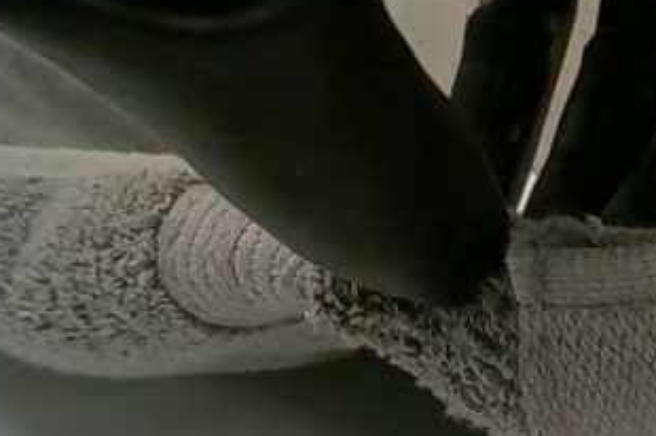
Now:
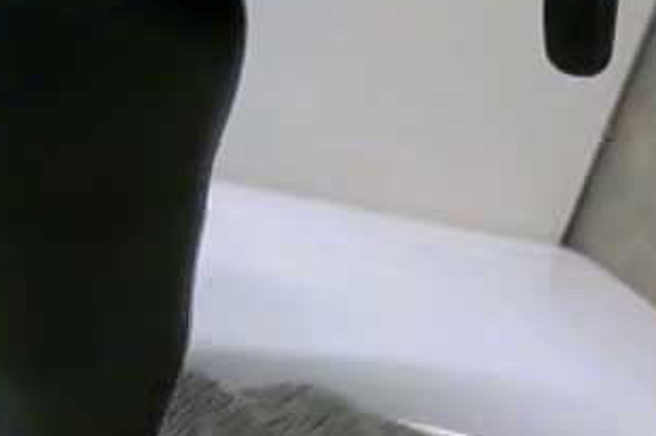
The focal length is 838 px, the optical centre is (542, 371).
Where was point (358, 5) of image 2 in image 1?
out of view
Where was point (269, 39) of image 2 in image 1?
out of view
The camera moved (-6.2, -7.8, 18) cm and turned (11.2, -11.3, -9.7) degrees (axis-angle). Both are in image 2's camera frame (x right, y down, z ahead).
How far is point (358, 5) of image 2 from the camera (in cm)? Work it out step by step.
Match in image 1: out of view, so can't triangulate
Depth ≈ 69.7 cm
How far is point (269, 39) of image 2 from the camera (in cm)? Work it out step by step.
Match in image 1: out of view, so can't triangulate
Depth ≈ 67.9 cm
